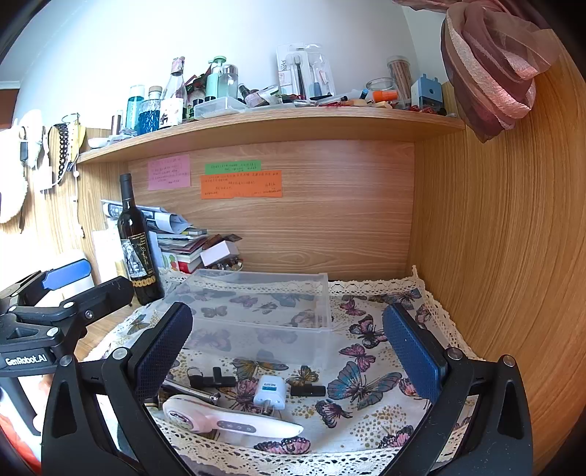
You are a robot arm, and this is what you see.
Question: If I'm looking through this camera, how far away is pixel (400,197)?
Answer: 47.5 centimetres

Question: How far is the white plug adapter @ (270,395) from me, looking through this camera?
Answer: 20.4 centimetres

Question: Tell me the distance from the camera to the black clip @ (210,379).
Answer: 24.1 centimetres

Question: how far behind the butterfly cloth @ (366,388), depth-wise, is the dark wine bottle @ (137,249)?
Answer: 16.1 centimetres

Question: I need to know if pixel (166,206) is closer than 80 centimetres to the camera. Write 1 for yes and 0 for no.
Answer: 1

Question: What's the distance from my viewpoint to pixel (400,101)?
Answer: 28.1 centimetres

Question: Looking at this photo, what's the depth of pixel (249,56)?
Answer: 42.7 centimetres

